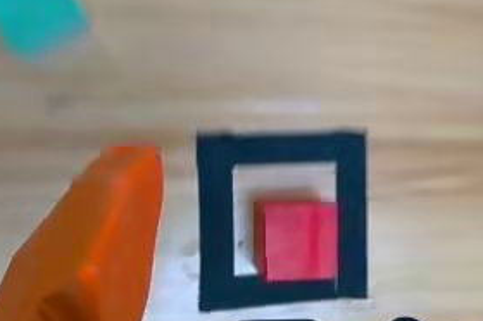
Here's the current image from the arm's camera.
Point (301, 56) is 0.000 m above the tabletop.
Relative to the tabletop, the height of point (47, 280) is 0.296 m.
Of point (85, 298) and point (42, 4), point (42, 4) is lower.
